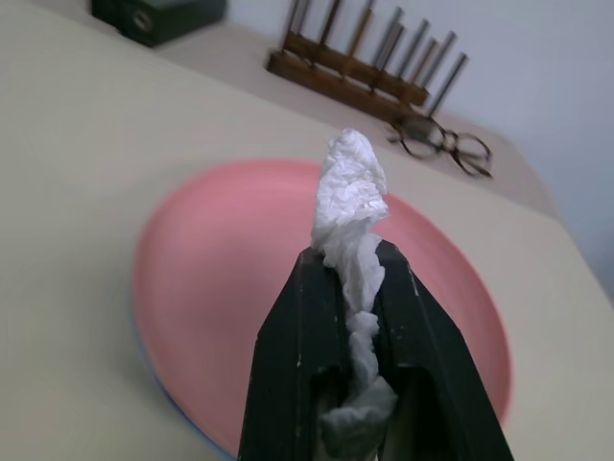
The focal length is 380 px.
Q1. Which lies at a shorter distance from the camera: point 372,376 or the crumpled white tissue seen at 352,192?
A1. point 372,376

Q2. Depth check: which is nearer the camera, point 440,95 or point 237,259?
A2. point 237,259

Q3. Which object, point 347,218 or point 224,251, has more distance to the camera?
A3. point 224,251

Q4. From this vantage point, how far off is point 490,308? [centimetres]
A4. 23.6 centimetres

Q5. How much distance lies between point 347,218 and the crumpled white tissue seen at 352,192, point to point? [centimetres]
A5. 1.0 centimetres

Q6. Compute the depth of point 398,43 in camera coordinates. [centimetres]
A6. 53.0 centimetres

